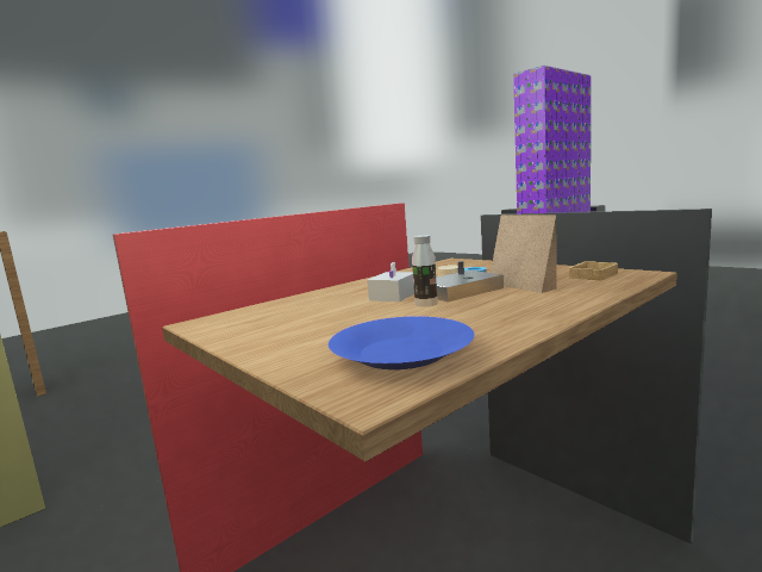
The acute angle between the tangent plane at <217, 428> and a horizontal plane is 90°.
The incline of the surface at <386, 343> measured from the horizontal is 2°.
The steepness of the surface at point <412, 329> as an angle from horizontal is 26°.
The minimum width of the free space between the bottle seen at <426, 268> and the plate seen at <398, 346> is 14cm.
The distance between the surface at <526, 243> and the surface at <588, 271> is 15cm.
